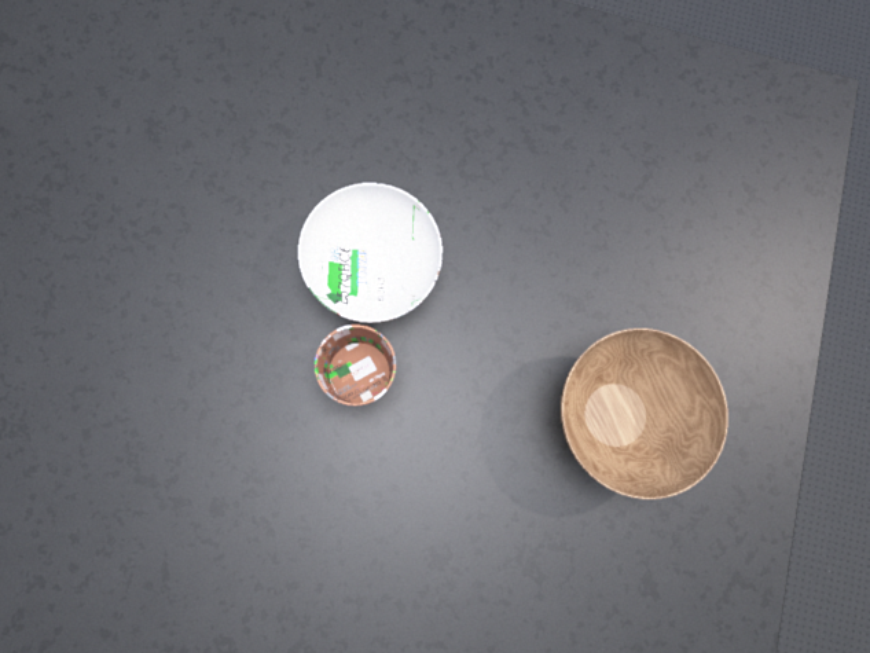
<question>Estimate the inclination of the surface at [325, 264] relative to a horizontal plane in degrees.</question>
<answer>46</answer>
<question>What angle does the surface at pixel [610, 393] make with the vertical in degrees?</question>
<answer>90</answer>
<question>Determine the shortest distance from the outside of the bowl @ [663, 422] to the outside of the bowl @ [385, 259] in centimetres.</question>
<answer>13.4</answer>
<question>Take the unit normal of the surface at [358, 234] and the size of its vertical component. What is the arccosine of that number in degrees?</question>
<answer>37</answer>
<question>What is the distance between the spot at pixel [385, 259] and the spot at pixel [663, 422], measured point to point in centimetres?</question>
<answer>29.3</answer>
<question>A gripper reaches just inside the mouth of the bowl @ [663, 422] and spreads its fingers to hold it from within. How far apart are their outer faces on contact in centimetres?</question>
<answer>13.5</answer>
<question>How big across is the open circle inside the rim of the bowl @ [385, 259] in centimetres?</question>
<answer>11.9</answer>
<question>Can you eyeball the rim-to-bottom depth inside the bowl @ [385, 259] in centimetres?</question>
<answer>5.4</answer>
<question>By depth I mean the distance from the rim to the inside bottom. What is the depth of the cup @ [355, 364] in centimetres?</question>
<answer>6.6</answer>
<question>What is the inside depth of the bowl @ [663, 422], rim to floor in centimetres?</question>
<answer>7.1</answer>
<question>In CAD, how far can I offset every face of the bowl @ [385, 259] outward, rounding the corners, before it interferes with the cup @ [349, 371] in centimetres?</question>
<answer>0.8</answer>
